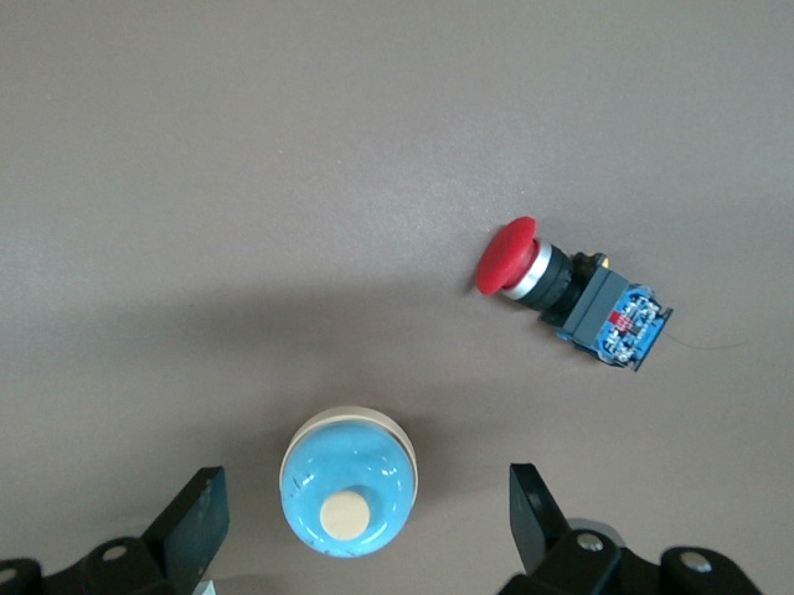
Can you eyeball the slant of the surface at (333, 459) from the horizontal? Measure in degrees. Around 35 deg
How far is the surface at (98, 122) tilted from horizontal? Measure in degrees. Around 0 deg
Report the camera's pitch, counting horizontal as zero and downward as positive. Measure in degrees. Around 85 deg
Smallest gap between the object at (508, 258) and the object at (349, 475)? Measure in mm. Around 71 mm
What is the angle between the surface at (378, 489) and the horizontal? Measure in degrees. Around 26 deg
